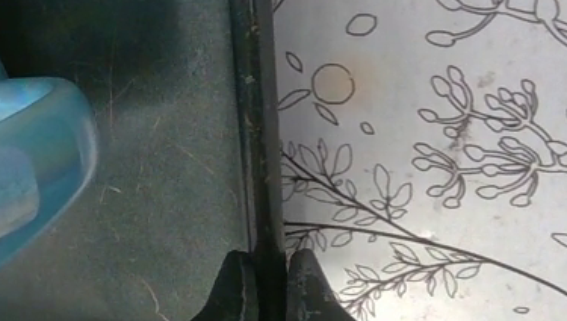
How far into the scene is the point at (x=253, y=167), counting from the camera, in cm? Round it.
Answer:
15 centimetres
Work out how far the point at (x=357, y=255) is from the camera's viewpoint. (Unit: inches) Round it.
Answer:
6 inches
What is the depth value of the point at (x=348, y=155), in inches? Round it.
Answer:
6 inches
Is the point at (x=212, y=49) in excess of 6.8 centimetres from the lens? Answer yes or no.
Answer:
yes
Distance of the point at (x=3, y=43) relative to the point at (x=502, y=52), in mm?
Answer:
110 millimetres
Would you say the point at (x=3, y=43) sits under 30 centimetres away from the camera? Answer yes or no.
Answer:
yes
